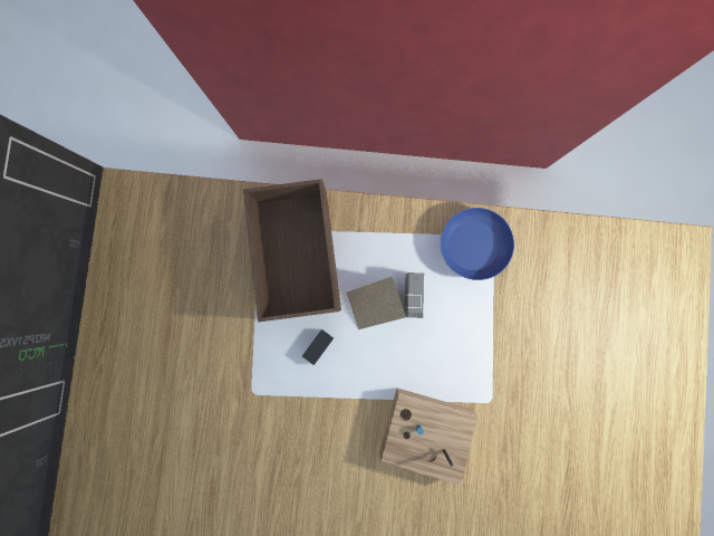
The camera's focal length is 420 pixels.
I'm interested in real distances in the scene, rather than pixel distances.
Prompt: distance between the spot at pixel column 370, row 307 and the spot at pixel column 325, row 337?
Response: 8.8 cm

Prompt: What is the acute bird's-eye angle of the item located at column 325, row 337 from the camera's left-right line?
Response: 54°

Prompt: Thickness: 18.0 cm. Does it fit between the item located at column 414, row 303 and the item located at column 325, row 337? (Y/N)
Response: N

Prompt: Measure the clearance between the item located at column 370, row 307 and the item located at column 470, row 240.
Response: 9.0 cm

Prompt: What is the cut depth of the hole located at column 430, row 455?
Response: 0.6 cm

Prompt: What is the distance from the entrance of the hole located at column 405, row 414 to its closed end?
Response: 1.8 cm

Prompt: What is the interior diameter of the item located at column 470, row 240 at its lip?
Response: 11.4 cm

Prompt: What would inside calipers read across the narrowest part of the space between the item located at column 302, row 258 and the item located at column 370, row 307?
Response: 1.2 cm

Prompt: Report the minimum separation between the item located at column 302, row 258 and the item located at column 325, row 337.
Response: 2.7 cm

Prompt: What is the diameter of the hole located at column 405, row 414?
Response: 1.8 cm

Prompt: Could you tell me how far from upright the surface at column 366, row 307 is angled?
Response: 49°

